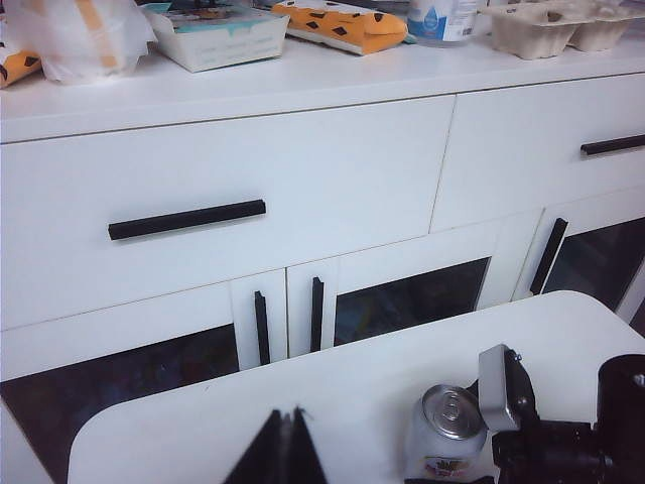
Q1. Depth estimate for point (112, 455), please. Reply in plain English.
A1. Measured from the camera, point (112, 455) is 18.8 inches away.

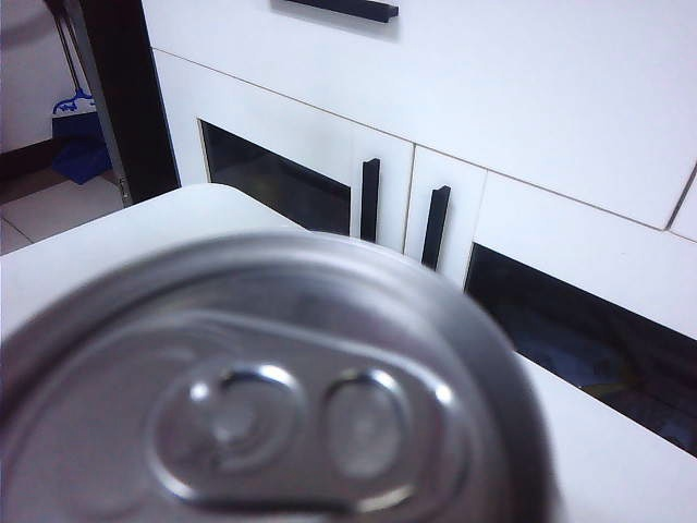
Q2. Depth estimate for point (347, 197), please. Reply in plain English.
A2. Measured from the camera, point (347, 197) is 20.4 inches away.

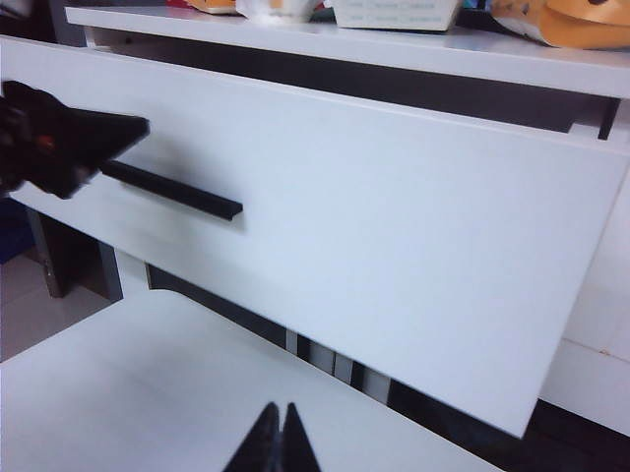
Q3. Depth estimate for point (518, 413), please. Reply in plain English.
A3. Measured from the camera, point (518, 413) is 11.8 inches away.

